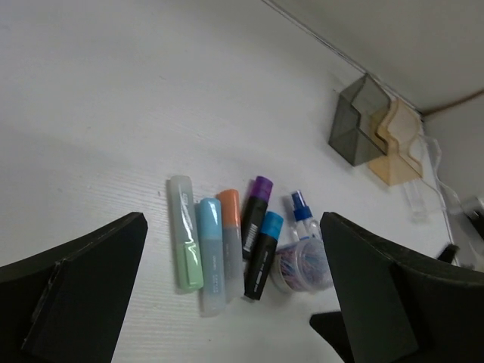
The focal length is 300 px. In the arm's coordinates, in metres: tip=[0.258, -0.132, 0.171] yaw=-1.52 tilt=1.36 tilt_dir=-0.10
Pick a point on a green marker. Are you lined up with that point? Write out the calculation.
Green marker: pixel (187, 249)
Spot straight below the gripper: (138, 264)
Error right in the picture ≈ 0.042 m
Error up in the picture ≈ 0.017 m
Picture right, in the arm's axes = (cos(yaw), sin(yaw)) = (cos(-1.52), sin(-1.52)) = (0.051, -0.999)
Picture up, in the arm's axes = (-sin(yaw), cos(yaw)) = (0.999, 0.051)
Move = error right × picture right + error up × picture up = 0.042 × (0.051, -0.999) + 0.017 × (0.999, 0.051) = (0.019, -0.041) m
New position = tip + move = (0.258, -0.132) + (0.019, -0.041) = (0.277, -0.173) m
Distance to move = √(0.019² + (-0.041)²) = 0.045 m
Lined up (within 0.02 m)? 0.045 ≥ 0.02, so no
